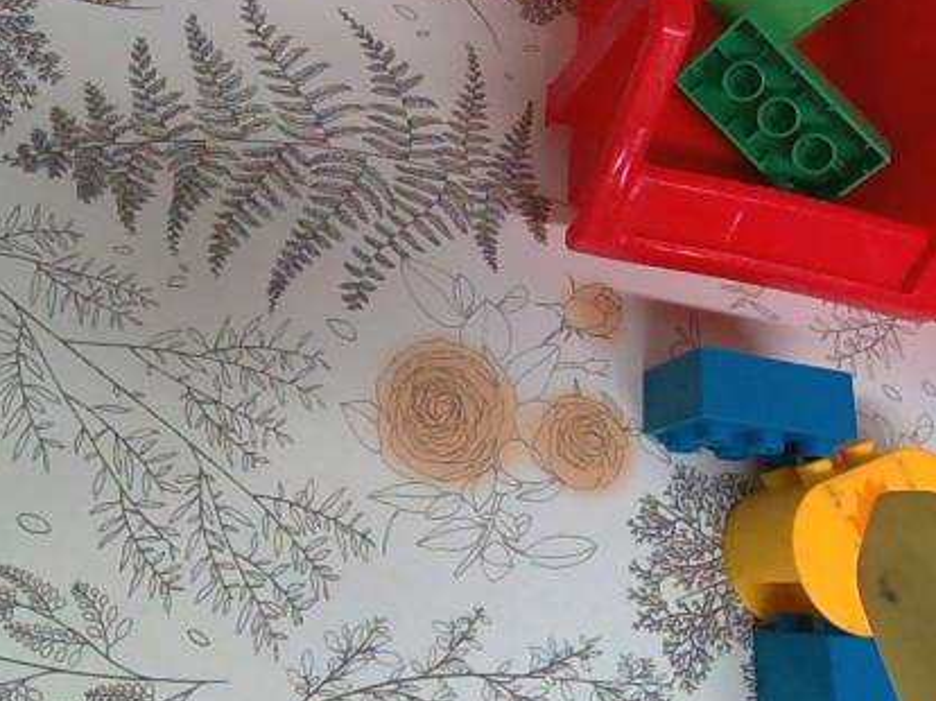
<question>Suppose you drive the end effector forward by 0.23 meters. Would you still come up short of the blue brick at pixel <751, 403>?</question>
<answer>No</answer>
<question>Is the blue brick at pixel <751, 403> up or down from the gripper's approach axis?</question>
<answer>In the tool frame, the vertical direction toward the blue brick at pixel <751, 403> is down.</answer>
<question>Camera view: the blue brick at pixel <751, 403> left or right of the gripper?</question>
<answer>Horizontally, the blue brick at pixel <751, 403> is offset from the gripper to the right.</answer>
